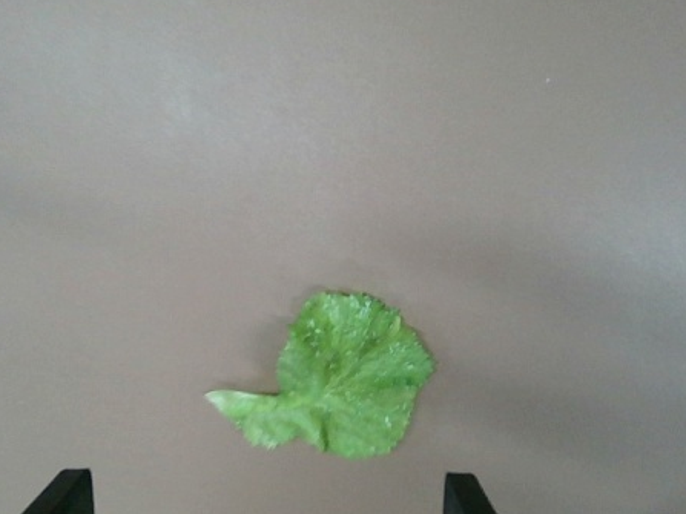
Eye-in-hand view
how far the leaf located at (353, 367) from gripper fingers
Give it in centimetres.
Something like 28.5 cm.
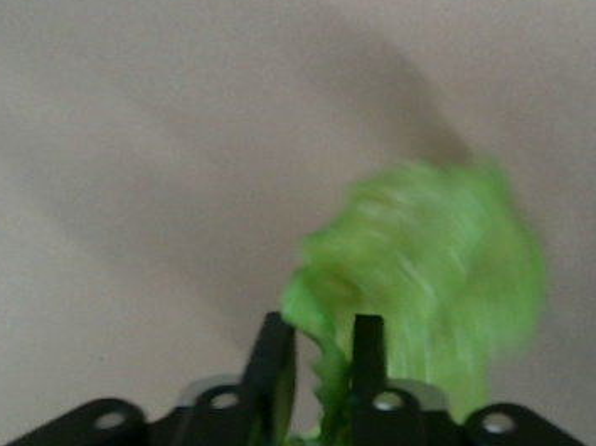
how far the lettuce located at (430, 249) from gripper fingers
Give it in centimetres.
Something like 4.8 cm.
